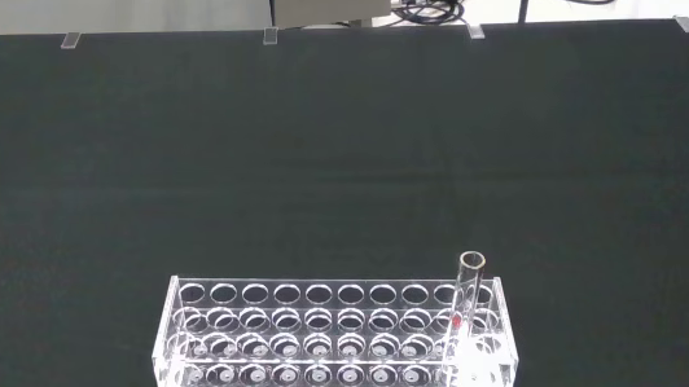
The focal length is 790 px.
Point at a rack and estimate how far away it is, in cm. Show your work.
Pixel: (333, 353)
Edge pixels: (154, 350), (516, 350)
Size in the image = 516 - 154 = 362 px
Physical size ≈ 24.9 cm
Depth = focal length · physical size / size in the image = 790 · 24.9 / 362 = 54.3 cm
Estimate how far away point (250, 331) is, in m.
0.584
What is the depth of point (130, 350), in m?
0.642
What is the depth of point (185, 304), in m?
0.603
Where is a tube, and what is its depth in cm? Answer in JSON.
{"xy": [466, 319], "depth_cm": 53.3}
